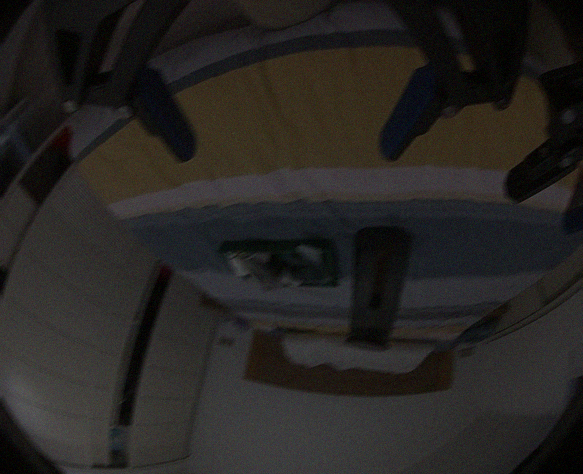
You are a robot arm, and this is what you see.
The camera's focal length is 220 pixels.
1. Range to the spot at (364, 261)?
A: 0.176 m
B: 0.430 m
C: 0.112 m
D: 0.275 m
B
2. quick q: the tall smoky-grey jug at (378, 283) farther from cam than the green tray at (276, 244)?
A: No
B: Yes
A
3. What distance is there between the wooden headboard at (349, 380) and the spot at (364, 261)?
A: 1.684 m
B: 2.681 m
A
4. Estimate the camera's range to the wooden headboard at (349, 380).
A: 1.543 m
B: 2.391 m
A
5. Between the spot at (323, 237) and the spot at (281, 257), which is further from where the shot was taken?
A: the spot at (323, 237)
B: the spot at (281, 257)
B
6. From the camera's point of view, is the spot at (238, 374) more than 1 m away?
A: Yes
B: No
A
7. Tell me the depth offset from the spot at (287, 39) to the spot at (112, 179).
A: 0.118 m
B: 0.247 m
B
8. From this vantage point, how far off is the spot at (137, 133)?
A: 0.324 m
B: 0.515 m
A
